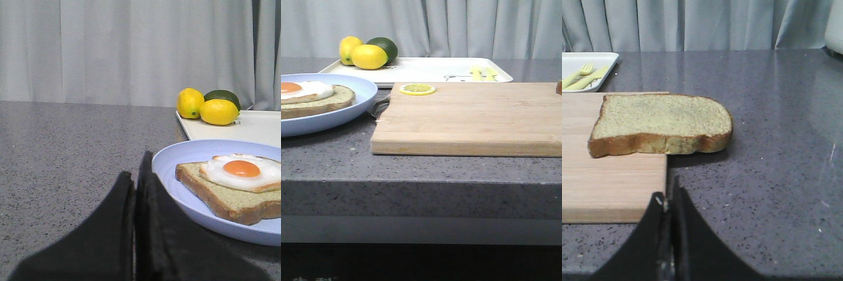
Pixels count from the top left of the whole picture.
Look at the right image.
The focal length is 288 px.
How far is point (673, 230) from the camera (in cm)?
9.3
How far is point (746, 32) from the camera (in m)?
0.69
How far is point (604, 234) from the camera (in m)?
0.20
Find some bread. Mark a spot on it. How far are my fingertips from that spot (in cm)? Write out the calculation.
Where the fingertips would meet: at (672, 212), depth ≈ 11.7 cm
Bread: at (661, 124), depth ≈ 28.4 cm
Forward = object depth − fingertip depth = 28.4 − 11.7 = 16.7 cm
Right of the fingertips ≈ -0.6 cm
Down from the fingertips ≈ -4.1 cm
Distance = √(forward² + right² + down²) = √(16.7² + (-0.6)² + (-4.1)²) = 17.2 cm
